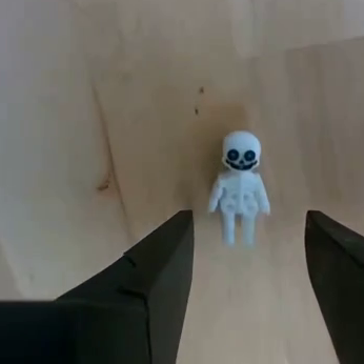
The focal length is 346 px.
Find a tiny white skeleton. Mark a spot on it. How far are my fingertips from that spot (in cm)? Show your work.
Where the fingertips would meet: pixel (258, 231), depth ≈ 10.9 cm
Tiny white skeleton: pixel (240, 185), depth ≈ 10.2 cm
Ahead = object depth − fingertip depth = 10.2 − 10.9 = -0.7 cm
Right of the fingertips ≈ -0.6 cm
Down from the fingertips ≈ -1.5 cm
Distance = √(ahead² + right² + down²) = √((-0.7)² + (-0.6)² + (-1.5)²) = 1.8 cm
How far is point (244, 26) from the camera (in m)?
0.10
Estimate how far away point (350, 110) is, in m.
0.11
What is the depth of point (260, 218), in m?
0.12
